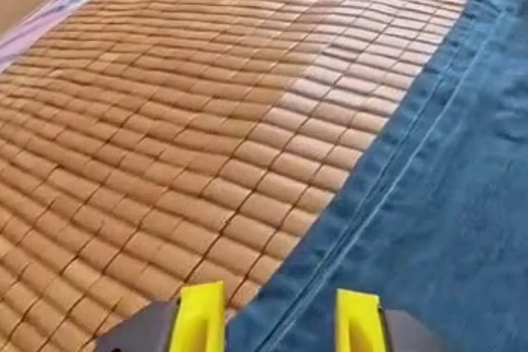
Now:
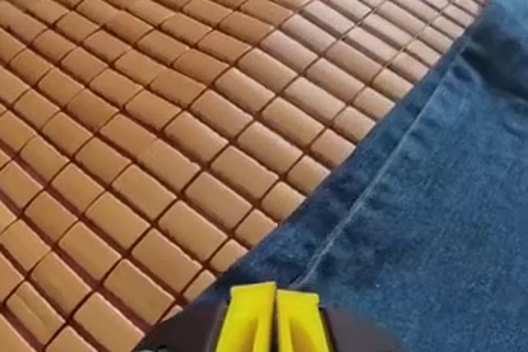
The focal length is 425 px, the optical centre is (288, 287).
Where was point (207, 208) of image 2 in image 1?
[241, 238]
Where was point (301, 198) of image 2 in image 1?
[311, 217]
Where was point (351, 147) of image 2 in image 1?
[344, 174]
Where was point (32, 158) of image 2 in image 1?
[108, 233]
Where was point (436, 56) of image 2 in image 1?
[401, 93]
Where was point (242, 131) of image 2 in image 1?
[259, 181]
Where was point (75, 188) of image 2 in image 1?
[142, 246]
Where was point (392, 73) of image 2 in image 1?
[366, 114]
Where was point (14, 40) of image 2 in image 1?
[80, 155]
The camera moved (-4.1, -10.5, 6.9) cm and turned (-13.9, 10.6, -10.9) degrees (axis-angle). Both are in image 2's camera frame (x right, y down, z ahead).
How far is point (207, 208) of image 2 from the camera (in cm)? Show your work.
Match in image 1: (241, 238)
Lens distortion: small
Without the rotation = (241, 238) rotated by (13.9, -10.6, 10.9) degrees = (175, 107)
Shift in y = 107 - 208 = -101 px
Pixels from centre = 107 - 287 = -180 px
Depth = (focal length * move down - pixels from centre * move ahead) / shift = (425 * (-10.5) - (-180) * 6.9) / (-101) = (-4462.5 - (-1242)) / (-101) = -3220.5 / (-101) = 31.9 cm
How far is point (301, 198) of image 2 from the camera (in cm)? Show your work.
Match in image 1: (311, 217)
Lens distortion: small
Without the rotation = (311, 217) rotated by (13.9, -10.6, 10.9) degrees = (255, 103)
Shift in y = 103 - 198 = -95 px
Pixels from centre = 103 - 287 = -184 px
Depth = (focal length * move down - pixels from centre * move ahead) / shift = (425 * (-10.5) - (-184) * 6.9) / (-95) = (-4462.5 - (-1269.6)) / (-95) = -3192.9 / (-95) = 33.6 cm
